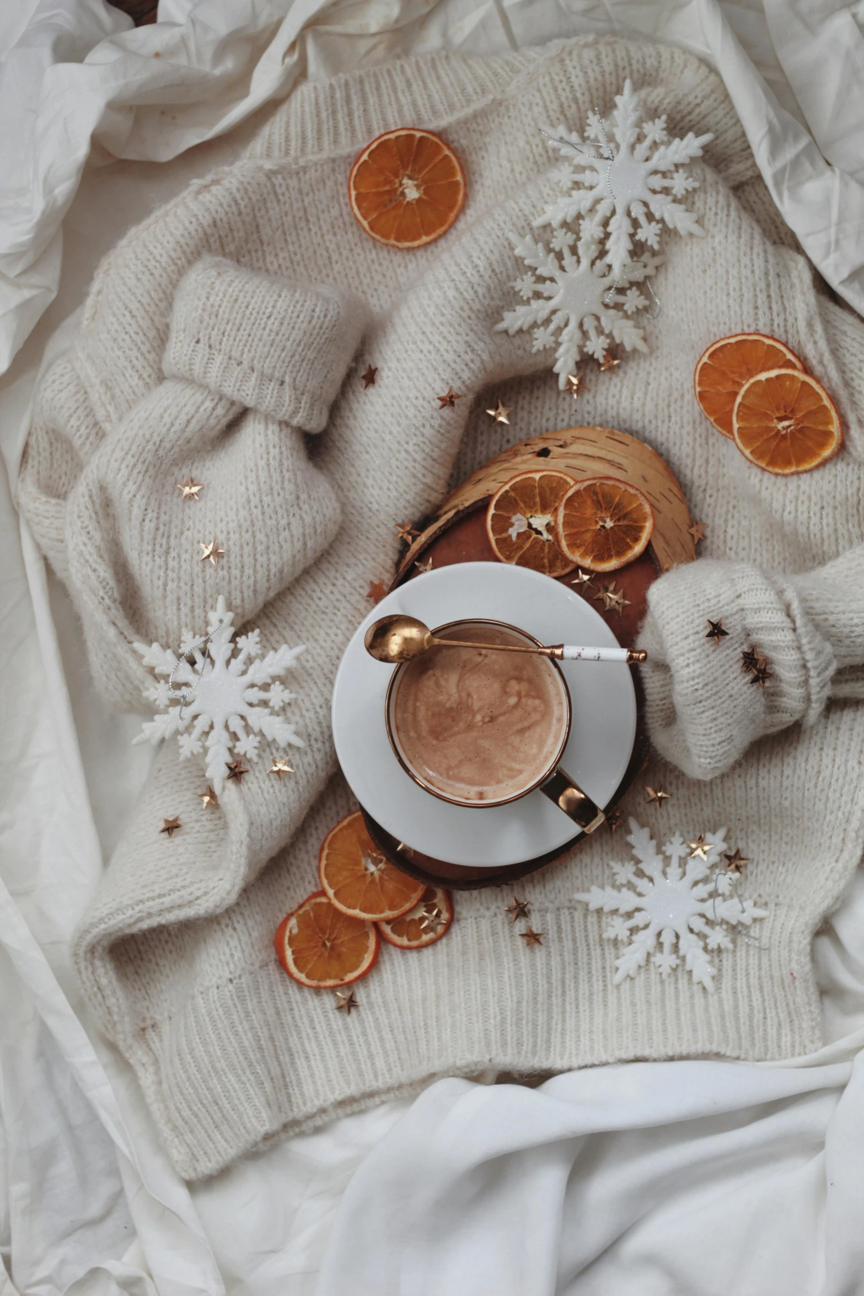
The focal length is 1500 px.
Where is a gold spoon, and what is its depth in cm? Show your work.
Pixel: (421, 639)
Edge pixels: (364, 639), (647, 657)
Size in pixels = √((647 − 364)² + (657 − 639)²) = 284 px
True size ≈ 13.2 cm
Depth = focal length × true size / size in pixels = 1500 × 13.2 / 284 = 69.7 cm
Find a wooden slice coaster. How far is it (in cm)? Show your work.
Pixel: (631, 579)
Edge pixels: (456, 887), (604, 428)
Size in pixels = √((604 − 456)² + (887 − 428)²) = 482 px
True size ≈ 24.7 cm
Depth = focal length × true size / size in pixels = 1500 × 24.7 / 482 = 76.9 cm
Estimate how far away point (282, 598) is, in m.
0.791
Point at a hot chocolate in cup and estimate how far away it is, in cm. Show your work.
Pixel: (484, 721)
Edge pixels: (409, 661), (601, 822)
Size in pixels = √((601 − 409)² + (822 − 661)²) = 251 px
True size ≈ 12.0 cm
Depth = focal length × true size / size in pixels = 1500 × 12.0 / 251 = 71.7 cm
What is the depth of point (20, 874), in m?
0.817
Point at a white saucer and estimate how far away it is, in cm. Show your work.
Pixel: (582, 749)
Edge pixels: (401, 840), (574, 591)
Size in pixels = √((574 − 401)² + (840 − 591)²) = 303 px
True size ≈ 15.0 cm
Depth = focal length × true size / size in pixels = 1500 × 15.0 / 303 = 74.3 cm
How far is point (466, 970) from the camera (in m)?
0.793
